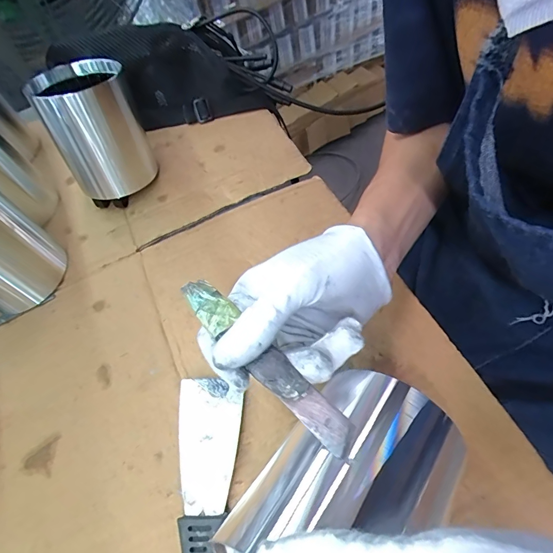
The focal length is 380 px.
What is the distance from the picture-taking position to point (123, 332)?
0.342 metres

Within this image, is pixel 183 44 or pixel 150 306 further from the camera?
pixel 183 44

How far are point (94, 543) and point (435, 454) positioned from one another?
0.761 feet

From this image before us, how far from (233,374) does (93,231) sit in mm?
297

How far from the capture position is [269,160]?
0.431 m

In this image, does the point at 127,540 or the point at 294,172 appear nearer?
the point at 127,540

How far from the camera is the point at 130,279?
1.217 feet

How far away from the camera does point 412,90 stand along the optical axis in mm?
320

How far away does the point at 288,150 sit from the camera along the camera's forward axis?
0.437 meters

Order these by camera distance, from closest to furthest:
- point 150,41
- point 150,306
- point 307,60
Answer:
point 150,306
point 150,41
point 307,60

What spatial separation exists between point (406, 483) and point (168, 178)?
38.2 cm

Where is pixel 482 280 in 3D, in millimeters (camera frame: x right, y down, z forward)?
(197, 4, 363)

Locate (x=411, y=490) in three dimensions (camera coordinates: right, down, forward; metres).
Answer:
(0.064, 0.101, 0.178)

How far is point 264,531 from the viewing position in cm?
16.7

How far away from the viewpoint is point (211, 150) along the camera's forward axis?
452 mm

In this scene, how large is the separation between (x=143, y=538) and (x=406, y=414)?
194 millimetres

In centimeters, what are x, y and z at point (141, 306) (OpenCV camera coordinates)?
(-12.7, 2.8, 35.6)

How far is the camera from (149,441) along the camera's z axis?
0.942ft

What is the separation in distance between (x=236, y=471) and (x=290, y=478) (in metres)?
0.097

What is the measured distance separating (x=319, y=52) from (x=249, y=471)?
1729mm

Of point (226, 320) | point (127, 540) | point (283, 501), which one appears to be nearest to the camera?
point (283, 501)

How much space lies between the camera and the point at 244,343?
0.650ft

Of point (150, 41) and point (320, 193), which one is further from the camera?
point (150, 41)
